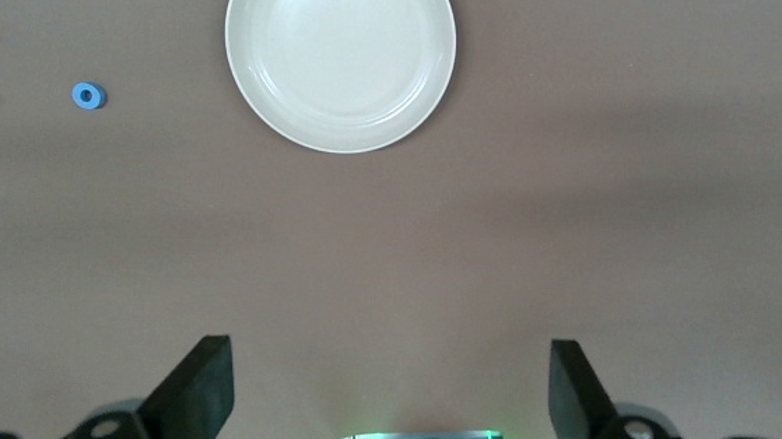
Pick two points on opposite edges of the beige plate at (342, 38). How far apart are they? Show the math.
True span: about 20.1 cm
Edge pixels: (224, 37), (456, 37)
Apparent span = 456 - 224 = 232 px
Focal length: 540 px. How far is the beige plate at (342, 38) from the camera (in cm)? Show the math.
Distance = focal length * true span / apparent span = 540 * 20.1 / 232 = 46.8 cm
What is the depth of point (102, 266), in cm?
55.6
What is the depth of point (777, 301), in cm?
58.6
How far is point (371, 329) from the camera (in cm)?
58.6
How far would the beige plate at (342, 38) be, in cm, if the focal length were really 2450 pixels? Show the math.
Distance = focal length * true span / apparent span = 2450 * 20.1 / 232 = 212.3 cm
